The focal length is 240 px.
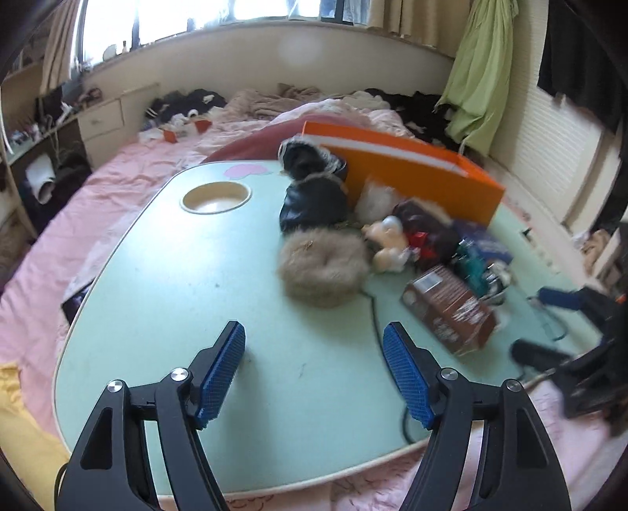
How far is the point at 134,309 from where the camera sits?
0.127 metres

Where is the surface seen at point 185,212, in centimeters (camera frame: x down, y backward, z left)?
(-5.0, -21.4, 12.6)

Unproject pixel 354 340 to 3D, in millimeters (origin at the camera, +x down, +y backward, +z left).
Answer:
(44, -130, -24)

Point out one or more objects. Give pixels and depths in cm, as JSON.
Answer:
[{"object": "green table", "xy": [157, 315], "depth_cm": 12.7}]

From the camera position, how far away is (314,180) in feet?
0.545

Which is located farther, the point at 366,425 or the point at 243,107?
the point at 243,107

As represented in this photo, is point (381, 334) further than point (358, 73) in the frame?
No

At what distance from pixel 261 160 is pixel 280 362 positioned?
30.5 centimetres

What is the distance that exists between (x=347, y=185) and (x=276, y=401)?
0.183 m

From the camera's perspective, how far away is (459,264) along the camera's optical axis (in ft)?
0.520

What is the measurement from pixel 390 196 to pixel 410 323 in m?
0.107

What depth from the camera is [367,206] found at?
0.201 m

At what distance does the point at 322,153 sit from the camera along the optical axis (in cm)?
17.0

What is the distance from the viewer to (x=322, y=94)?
3.615ft

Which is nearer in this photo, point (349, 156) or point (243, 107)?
point (349, 156)

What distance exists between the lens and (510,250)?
226 millimetres

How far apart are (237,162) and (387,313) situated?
301 millimetres

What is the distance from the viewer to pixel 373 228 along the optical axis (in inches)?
6.65
